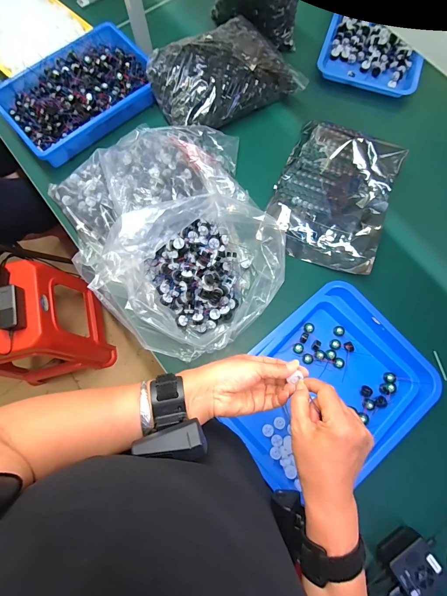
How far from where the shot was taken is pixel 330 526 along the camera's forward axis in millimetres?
288

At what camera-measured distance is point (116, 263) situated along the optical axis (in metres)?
0.50

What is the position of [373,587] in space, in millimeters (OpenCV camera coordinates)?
(260, 501, 512)

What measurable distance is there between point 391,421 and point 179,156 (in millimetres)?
678

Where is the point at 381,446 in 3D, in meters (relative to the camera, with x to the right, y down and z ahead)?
(0.293, 0.274, 0.549)

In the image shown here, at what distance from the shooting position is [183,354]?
1.903 feet

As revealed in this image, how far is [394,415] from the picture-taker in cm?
56.2

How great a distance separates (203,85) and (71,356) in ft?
3.35

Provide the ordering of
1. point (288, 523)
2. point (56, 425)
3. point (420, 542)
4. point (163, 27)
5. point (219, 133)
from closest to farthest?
1. point (56, 425)
2. point (288, 523)
3. point (420, 542)
4. point (219, 133)
5. point (163, 27)

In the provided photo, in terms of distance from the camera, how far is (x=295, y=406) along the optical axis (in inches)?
13.24

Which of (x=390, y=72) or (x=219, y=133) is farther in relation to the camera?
(x=390, y=72)

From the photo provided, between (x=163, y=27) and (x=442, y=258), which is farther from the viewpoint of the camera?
(x=163, y=27)

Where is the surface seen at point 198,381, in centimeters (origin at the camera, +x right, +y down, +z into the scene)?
(-2.8, 9.3, 33.2)

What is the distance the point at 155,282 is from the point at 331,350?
394 mm

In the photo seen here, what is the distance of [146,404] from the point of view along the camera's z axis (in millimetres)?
312

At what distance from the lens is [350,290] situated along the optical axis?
628mm

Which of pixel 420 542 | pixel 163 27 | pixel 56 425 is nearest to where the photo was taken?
pixel 56 425

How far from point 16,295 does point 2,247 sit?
0.786 ft

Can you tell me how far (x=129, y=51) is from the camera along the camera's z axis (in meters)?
0.78

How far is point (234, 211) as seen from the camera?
24.15 inches

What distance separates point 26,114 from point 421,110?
3.281 feet

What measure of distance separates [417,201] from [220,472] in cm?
79.8

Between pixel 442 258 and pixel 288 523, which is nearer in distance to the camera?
pixel 288 523
